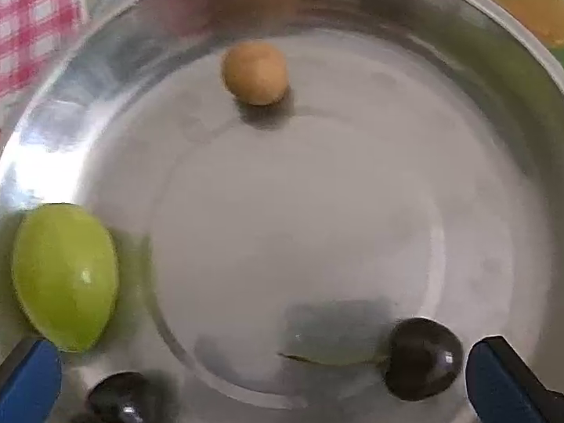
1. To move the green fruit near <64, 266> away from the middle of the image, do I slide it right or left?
Left
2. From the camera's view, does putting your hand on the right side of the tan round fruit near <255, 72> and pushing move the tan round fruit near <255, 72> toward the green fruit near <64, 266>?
Yes
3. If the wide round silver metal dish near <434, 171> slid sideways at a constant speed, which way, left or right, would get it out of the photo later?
Left
